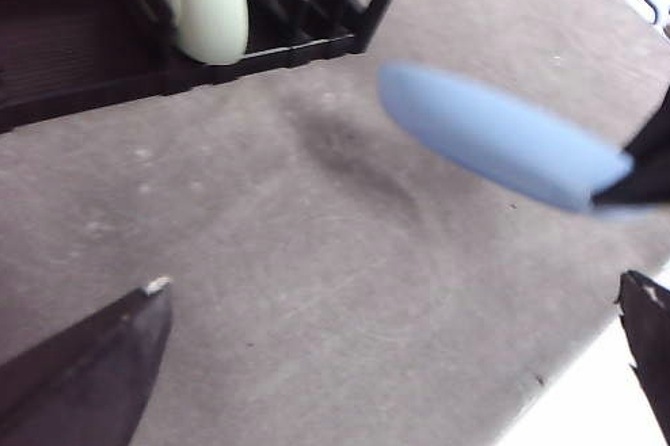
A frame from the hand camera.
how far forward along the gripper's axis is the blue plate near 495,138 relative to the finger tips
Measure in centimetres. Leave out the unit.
27.2
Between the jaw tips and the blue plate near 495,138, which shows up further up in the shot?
the blue plate near 495,138
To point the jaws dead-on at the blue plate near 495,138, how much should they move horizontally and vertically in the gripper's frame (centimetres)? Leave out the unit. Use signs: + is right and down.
[6.3, 6.5]
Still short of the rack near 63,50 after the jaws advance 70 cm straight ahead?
no
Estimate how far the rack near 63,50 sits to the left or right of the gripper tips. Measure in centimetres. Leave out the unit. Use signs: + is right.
-25.0
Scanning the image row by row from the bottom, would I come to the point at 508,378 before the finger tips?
yes
